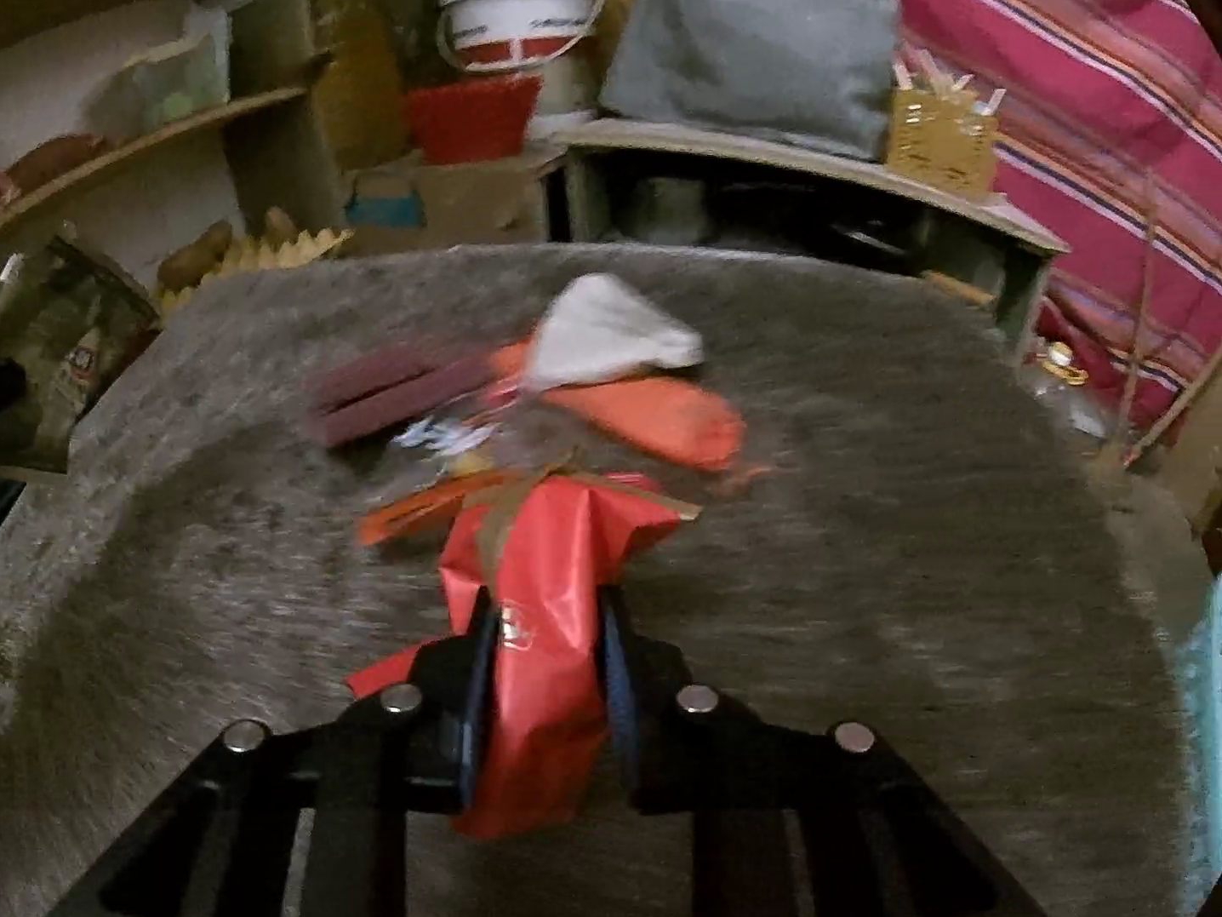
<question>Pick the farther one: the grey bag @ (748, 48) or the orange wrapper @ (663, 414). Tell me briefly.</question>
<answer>The grey bag, I'd say.</answer>
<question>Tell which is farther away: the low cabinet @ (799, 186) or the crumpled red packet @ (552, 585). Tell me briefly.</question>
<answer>My answer is the low cabinet.</answer>
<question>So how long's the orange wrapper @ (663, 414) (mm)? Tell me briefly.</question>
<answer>It comes to about 80 millimetres.</answer>
